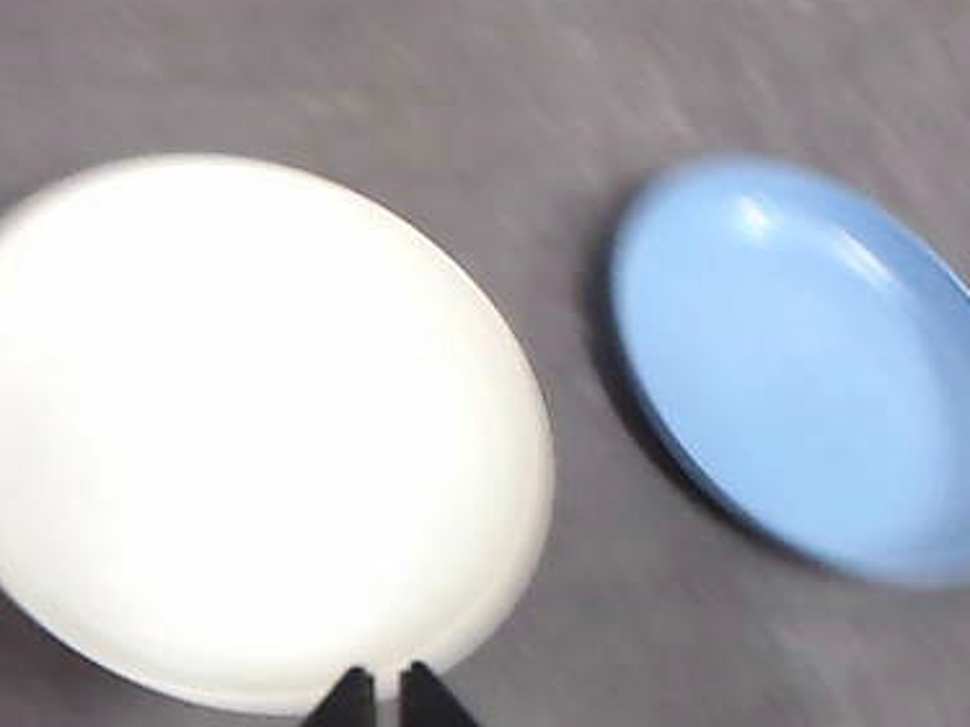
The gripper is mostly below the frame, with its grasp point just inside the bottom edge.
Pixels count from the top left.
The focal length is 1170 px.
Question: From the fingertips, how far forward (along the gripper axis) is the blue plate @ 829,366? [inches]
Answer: roughly 15.1 in

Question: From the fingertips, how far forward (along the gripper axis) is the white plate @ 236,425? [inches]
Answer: roughly 10.6 in

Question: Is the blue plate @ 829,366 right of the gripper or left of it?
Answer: right

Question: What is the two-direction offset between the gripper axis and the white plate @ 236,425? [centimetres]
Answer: 5.3 cm left, then 7.2 cm down

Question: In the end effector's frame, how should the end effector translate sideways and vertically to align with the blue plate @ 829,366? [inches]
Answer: 7.5 in right, then 3.4 in down

